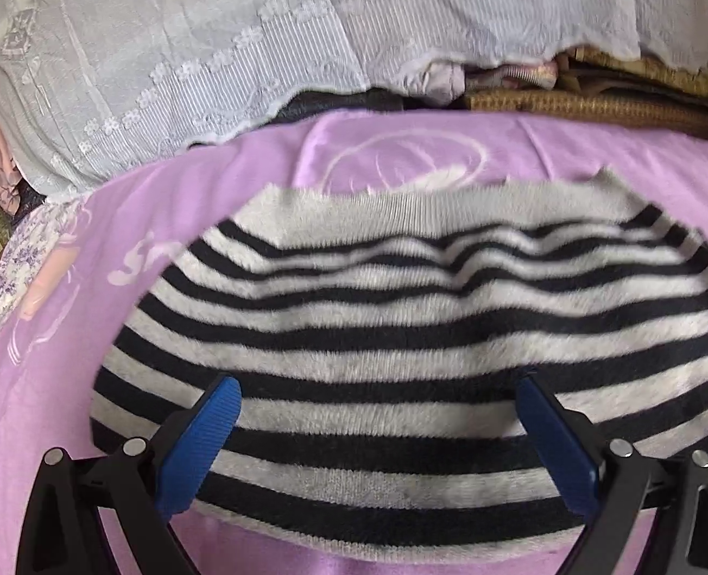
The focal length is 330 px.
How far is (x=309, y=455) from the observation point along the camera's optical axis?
121 millimetres

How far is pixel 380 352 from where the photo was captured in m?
0.15

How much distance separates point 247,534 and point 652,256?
267 millimetres

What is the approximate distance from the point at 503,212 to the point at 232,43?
498mm

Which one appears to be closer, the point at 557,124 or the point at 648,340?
the point at 648,340

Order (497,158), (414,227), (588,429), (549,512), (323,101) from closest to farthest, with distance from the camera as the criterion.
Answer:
(588,429) → (549,512) → (414,227) → (497,158) → (323,101)

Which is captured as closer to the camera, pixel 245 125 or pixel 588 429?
pixel 588 429

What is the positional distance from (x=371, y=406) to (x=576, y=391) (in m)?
0.08

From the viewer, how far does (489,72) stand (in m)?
0.40

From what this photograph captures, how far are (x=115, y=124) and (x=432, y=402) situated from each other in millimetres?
729

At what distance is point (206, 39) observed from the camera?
1.304 feet

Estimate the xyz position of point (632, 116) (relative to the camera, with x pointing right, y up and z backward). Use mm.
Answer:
(453, 284, -350)

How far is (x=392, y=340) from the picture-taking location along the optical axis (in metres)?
0.15

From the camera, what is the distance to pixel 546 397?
8.6 centimetres

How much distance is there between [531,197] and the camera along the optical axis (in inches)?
8.42

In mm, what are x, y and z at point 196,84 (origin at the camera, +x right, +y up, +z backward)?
(-277, 345, -451)

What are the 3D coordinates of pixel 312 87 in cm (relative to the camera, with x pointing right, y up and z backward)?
(-7.1, 31.7, -46.1)

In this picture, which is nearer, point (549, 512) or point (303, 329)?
point (549, 512)

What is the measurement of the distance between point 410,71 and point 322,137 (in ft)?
0.63

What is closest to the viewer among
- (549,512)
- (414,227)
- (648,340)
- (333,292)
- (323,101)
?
(549,512)

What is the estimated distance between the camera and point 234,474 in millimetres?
122

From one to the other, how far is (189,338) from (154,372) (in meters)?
0.03

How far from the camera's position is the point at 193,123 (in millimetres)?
499
